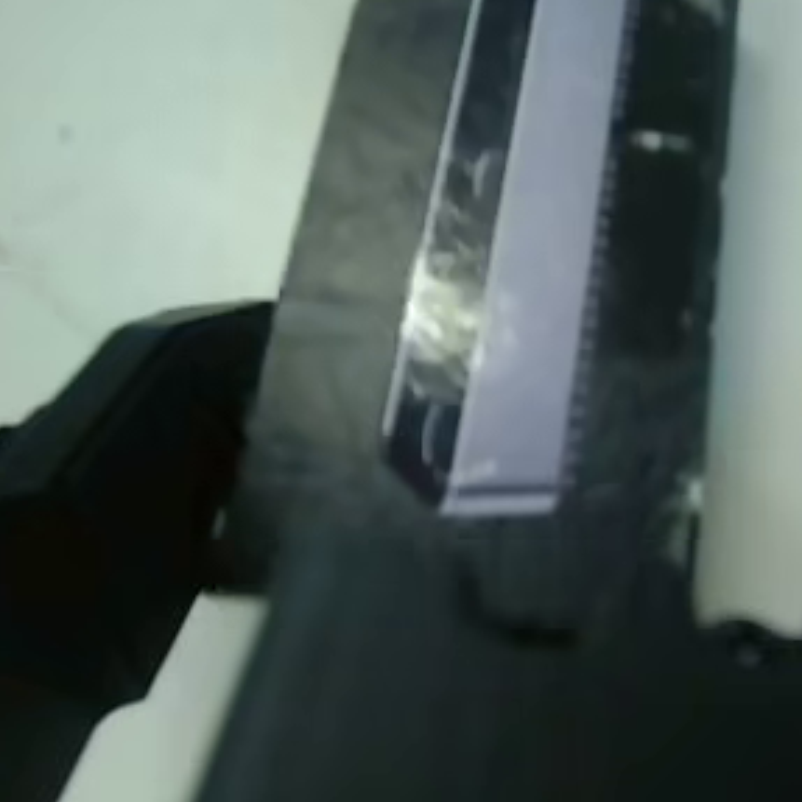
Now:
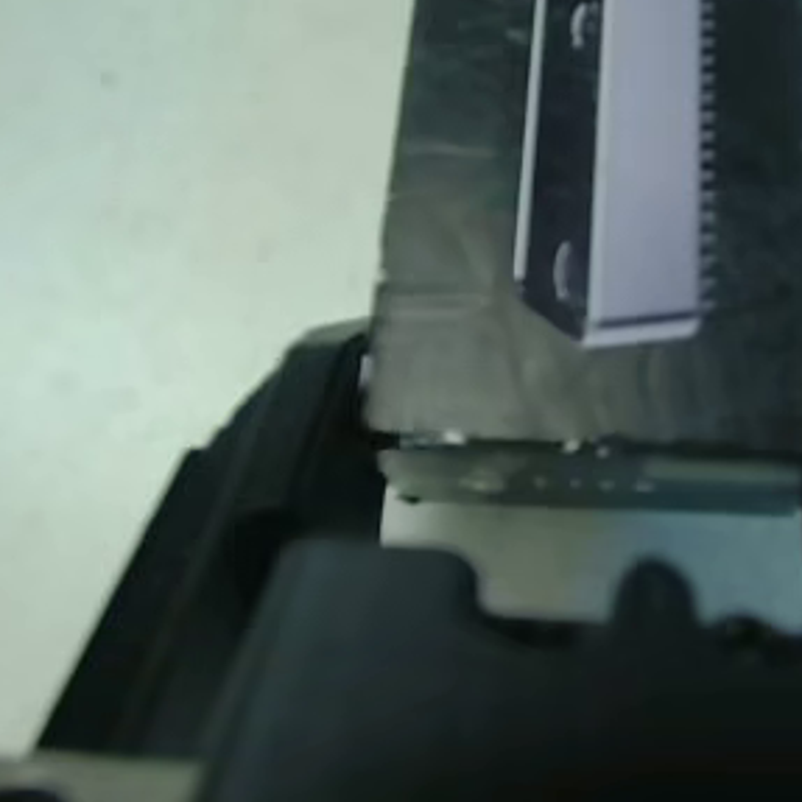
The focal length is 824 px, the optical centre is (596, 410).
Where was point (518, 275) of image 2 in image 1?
moved
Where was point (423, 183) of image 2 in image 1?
moved
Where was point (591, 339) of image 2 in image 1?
moved
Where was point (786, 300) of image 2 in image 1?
moved
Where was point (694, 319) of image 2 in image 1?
moved
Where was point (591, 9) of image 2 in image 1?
moved
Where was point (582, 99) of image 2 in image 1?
moved
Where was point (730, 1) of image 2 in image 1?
moved
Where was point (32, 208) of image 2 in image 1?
out of view
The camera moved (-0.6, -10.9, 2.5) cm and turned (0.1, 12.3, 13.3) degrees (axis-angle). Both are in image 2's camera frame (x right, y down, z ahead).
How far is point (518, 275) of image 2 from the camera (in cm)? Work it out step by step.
Match in image 1: it moved, so can't triangulate
Depth ≈ 9.7 cm
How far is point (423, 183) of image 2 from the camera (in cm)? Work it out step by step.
Match in image 1: it moved, so can't triangulate
Depth ≈ 10.0 cm
